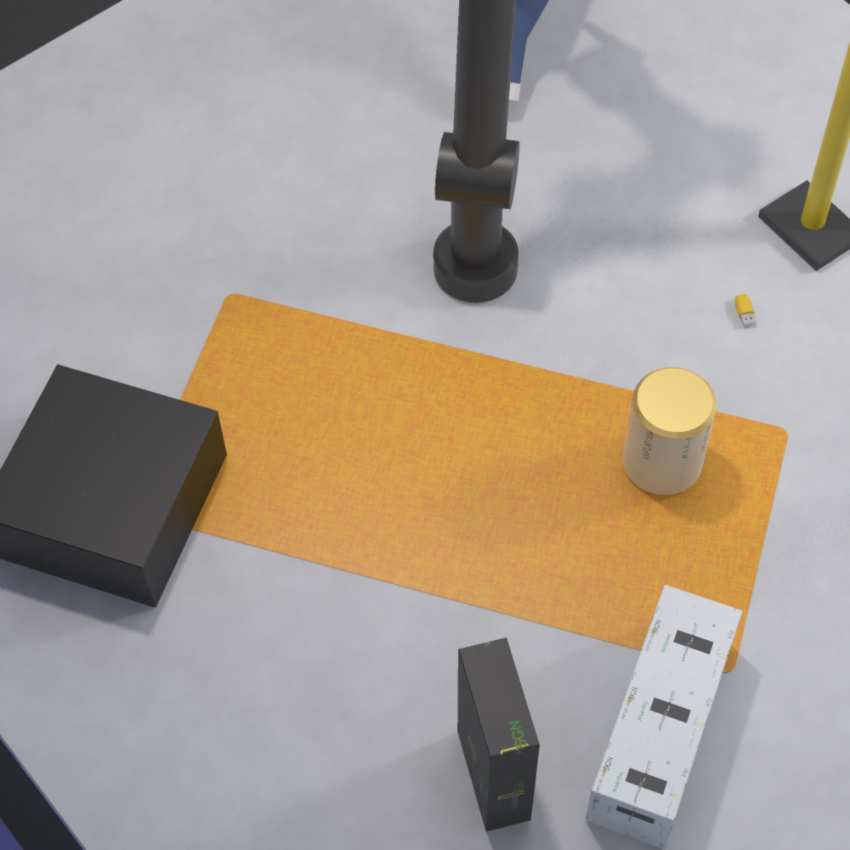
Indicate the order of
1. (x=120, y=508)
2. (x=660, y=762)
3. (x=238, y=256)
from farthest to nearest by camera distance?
(x=238, y=256), (x=120, y=508), (x=660, y=762)

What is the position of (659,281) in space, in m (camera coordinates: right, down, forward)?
(0.233, -0.142, 1.743)

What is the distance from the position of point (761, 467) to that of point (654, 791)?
37.0 cm

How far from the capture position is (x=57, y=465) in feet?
5.080

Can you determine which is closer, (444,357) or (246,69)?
(444,357)

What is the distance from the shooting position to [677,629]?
1.466 meters

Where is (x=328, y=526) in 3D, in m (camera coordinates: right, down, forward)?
(-0.088, 0.093, 1.603)

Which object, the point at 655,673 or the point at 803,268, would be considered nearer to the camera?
the point at 655,673

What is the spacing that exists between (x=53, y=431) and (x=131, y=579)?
0.512 ft

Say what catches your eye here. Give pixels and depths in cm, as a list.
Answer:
- can [668, 430]: 152.3 cm

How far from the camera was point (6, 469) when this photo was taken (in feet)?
5.074

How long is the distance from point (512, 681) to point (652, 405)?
12.62 inches

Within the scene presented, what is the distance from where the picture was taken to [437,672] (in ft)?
5.011

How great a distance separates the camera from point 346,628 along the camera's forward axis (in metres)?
1.550

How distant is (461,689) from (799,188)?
0.692m

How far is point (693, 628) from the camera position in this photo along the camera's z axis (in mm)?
1466

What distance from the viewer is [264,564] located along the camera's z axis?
5.198 feet

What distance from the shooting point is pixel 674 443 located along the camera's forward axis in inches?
60.27
